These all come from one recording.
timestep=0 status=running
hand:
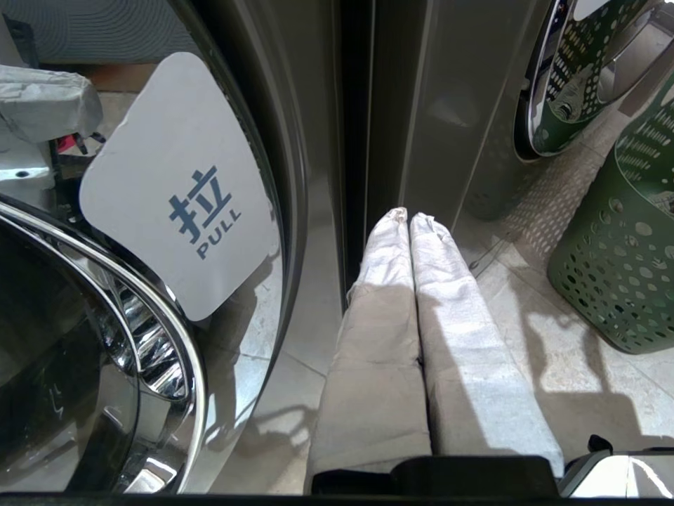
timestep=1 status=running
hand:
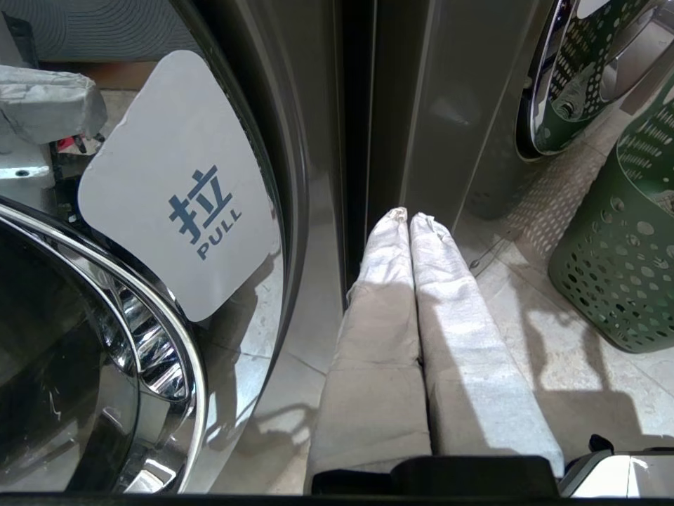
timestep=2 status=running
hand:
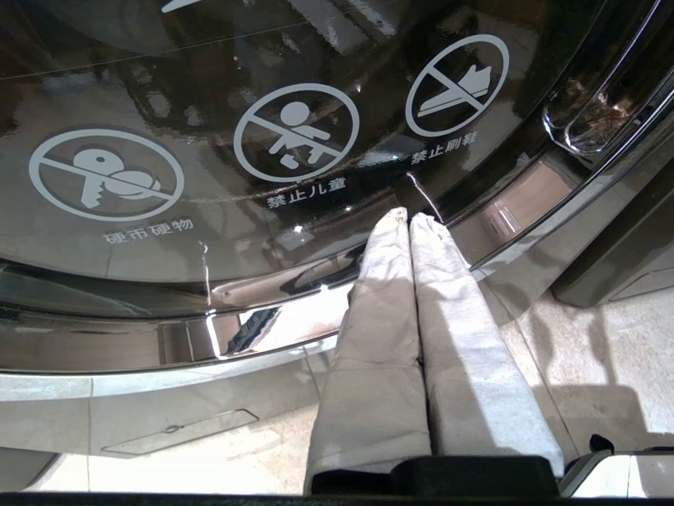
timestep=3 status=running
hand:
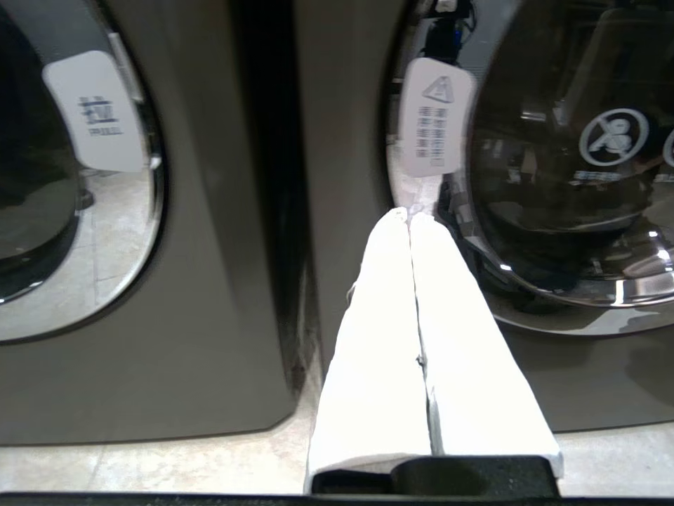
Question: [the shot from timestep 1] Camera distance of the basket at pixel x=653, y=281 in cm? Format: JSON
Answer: {"result_cm": 54.0}

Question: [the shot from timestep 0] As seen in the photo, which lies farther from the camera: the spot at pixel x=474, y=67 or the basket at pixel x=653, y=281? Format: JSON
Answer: {"result": "basket at pixel x=653, y=281"}

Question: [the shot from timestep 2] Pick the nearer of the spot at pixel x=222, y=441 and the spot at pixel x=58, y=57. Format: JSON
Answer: {"result": "spot at pixel x=58, y=57"}

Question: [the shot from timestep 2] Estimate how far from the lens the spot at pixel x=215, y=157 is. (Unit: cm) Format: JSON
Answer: {"result_cm": 19.0}

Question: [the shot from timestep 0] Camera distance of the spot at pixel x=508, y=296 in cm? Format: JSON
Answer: {"result_cm": 76.0}

